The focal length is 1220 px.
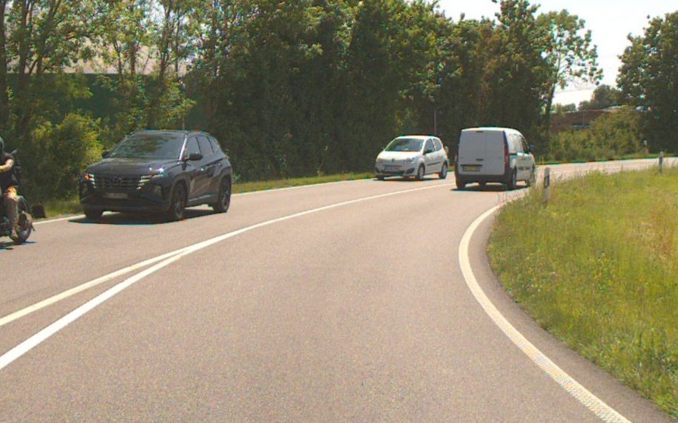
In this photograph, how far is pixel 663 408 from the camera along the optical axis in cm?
732

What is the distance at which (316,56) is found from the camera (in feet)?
145

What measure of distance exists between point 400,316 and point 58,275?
14.8 ft

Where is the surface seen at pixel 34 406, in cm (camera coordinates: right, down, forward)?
(-174, 107, 696)

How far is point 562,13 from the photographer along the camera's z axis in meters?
67.1

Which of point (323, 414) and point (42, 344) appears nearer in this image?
point (323, 414)

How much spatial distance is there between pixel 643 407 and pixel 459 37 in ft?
167

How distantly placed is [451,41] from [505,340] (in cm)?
4847

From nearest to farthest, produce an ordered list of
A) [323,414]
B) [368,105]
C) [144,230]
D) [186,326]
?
[323,414], [186,326], [144,230], [368,105]

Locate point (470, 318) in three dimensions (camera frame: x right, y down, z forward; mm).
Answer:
(1145, 886, 10894)

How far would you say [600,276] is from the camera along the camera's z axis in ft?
39.6

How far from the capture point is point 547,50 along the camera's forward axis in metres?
64.3

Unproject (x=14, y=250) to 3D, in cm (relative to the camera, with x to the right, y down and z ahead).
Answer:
(-439, 51, 1637)

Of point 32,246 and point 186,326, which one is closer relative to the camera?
point 186,326

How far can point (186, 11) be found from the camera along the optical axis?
115 ft

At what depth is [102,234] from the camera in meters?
19.1

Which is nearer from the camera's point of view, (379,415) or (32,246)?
(379,415)

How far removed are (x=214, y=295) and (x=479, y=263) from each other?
4.51 m

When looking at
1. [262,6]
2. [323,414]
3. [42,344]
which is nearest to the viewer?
[323,414]

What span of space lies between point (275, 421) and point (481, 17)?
57.6 meters

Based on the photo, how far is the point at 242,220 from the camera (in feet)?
73.4

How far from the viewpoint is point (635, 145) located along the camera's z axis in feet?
248

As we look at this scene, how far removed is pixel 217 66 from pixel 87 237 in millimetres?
23731
